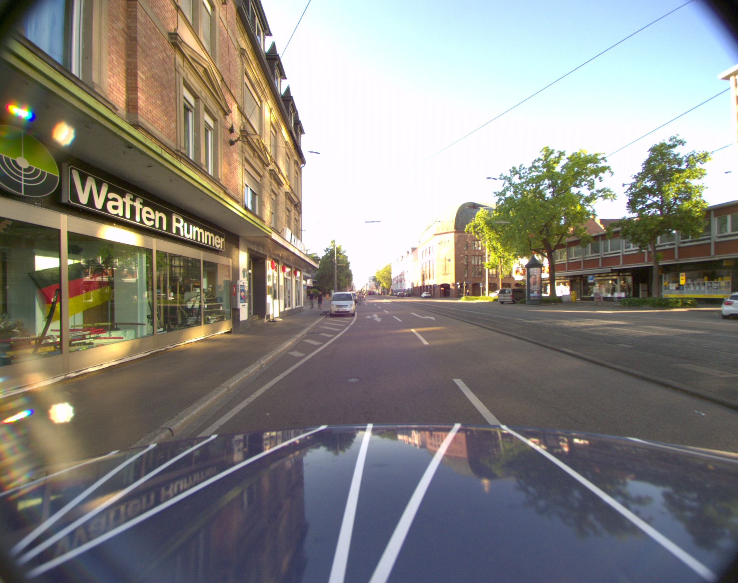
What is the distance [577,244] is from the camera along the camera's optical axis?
108 ft

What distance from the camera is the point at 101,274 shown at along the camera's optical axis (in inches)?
217

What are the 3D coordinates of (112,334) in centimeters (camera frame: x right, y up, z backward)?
(-554, -86, -557)

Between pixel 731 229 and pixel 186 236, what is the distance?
116 ft

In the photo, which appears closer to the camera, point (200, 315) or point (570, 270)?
point (200, 315)

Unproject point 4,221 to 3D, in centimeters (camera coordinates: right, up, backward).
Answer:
(-472, 94, -334)

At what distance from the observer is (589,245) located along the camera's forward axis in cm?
3157

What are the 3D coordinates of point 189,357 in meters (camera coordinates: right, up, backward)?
(-4.55, -1.60, -6.53)

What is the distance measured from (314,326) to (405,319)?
5.50 meters

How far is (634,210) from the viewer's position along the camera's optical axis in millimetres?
20777

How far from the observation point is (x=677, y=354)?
593 centimetres

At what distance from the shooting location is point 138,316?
5.63m

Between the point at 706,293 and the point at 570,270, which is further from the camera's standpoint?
the point at 570,270

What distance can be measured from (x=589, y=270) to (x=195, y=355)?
40.2 meters

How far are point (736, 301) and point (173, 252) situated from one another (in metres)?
24.7

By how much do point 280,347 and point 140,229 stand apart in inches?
171

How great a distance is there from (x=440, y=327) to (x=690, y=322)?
13.1 meters

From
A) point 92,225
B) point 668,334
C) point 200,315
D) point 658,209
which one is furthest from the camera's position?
point 658,209

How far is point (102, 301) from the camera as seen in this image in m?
5.53

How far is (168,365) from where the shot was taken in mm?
5796

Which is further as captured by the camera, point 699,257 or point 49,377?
point 699,257

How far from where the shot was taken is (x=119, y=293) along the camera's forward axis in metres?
5.49

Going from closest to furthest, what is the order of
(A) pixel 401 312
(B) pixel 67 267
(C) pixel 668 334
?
1. (B) pixel 67 267
2. (C) pixel 668 334
3. (A) pixel 401 312
